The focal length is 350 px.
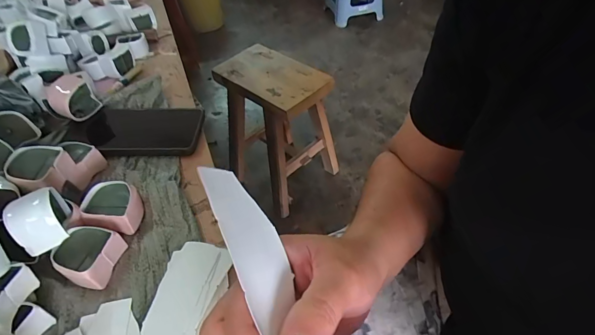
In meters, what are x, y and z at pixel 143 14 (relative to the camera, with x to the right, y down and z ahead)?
(-0.278, -0.277, 0.626)

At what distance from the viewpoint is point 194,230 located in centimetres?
33.0

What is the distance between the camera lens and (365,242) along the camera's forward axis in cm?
23.8

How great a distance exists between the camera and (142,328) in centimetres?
26.6

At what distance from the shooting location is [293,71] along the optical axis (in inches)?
38.76

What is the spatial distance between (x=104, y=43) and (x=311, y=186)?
0.844 metres

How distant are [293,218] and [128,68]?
74.3cm

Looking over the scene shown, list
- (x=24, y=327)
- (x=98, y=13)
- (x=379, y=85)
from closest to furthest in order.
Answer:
(x=24, y=327) < (x=98, y=13) < (x=379, y=85)

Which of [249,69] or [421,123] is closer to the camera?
[421,123]

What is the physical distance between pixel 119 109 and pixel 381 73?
1397 millimetres

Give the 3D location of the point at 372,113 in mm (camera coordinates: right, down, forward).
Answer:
(322, -231, 1489)

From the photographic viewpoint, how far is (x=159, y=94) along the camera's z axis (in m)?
0.482

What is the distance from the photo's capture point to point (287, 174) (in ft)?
3.708

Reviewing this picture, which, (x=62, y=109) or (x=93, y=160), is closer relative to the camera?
(x=93, y=160)

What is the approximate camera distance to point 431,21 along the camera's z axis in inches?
78.54

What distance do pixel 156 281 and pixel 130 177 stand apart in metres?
0.129

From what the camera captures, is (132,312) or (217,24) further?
(217,24)

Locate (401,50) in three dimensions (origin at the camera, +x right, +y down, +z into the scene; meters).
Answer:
(0.535, -0.604, 1.783)

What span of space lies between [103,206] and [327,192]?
3.192ft

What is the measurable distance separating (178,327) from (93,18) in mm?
577

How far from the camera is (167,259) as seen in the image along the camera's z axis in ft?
1.038

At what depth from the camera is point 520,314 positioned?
0.284 meters

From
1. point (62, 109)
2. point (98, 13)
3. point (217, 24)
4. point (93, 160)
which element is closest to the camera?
point (93, 160)
